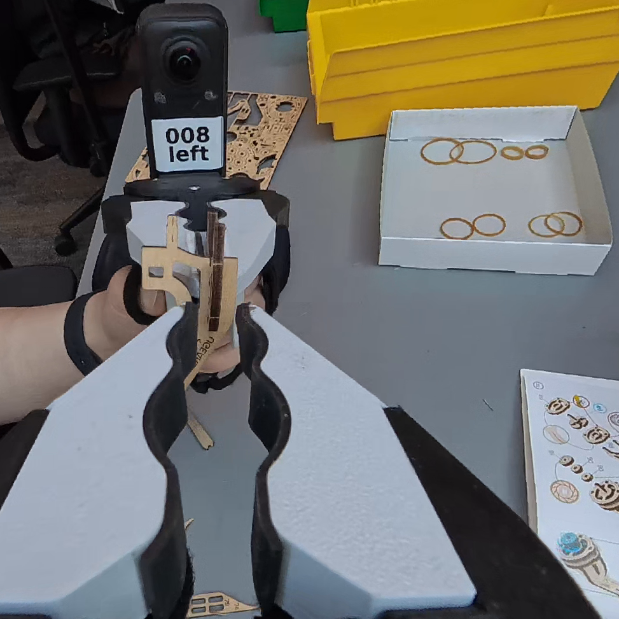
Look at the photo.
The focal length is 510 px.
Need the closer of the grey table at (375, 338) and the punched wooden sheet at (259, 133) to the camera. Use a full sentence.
Looking at the grey table at (375, 338) and the punched wooden sheet at (259, 133), the camera sits closer to the grey table.
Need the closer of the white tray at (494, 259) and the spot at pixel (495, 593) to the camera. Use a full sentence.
Looking at the white tray at (494, 259) and the spot at pixel (495, 593), the camera sits closer to the spot at pixel (495, 593).
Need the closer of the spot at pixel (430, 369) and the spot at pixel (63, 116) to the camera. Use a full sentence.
Looking at the spot at pixel (430, 369) and the spot at pixel (63, 116), the camera sits closer to the spot at pixel (430, 369).
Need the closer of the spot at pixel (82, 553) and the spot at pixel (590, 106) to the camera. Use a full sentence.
Looking at the spot at pixel (82, 553) and the spot at pixel (590, 106), the camera sits closer to the spot at pixel (82, 553).
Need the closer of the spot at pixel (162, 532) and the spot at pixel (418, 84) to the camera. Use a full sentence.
Looking at the spot at pixel (162, 532) and the spot at pixel (418, 84), the camera sits closer to the spot at pixel (162, 532).
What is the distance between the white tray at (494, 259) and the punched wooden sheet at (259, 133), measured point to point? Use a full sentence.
Measured point to point, the white tray at (494, 259) and the punched wooden sheet at (259, 133) are 30.2 cm apart.
